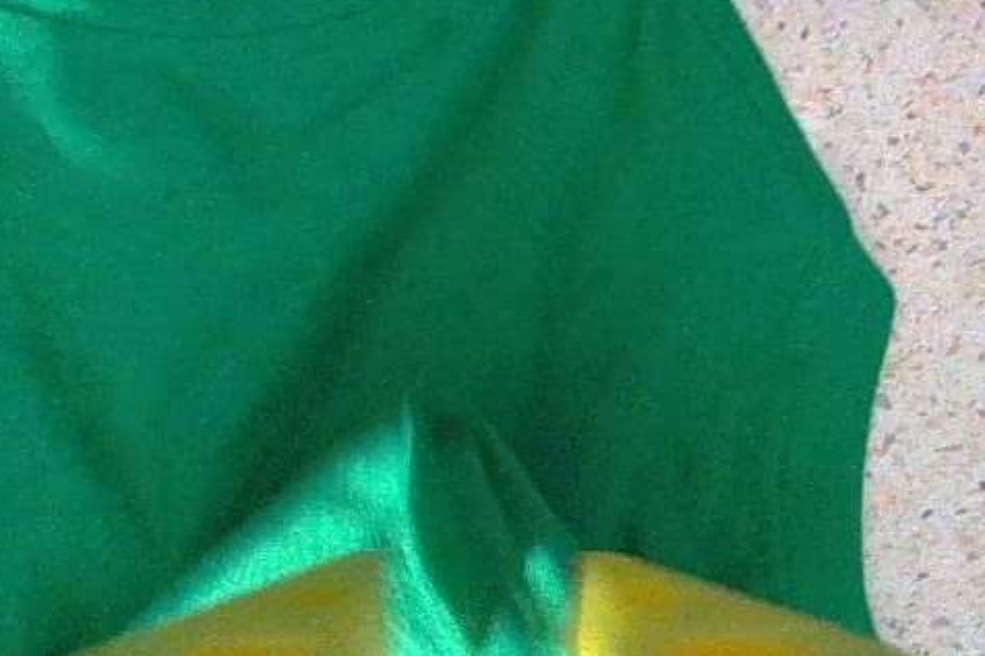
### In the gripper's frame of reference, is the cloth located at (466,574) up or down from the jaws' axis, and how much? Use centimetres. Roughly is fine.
down 7 centimetres

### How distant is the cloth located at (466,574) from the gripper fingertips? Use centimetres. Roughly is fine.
9 centimetres

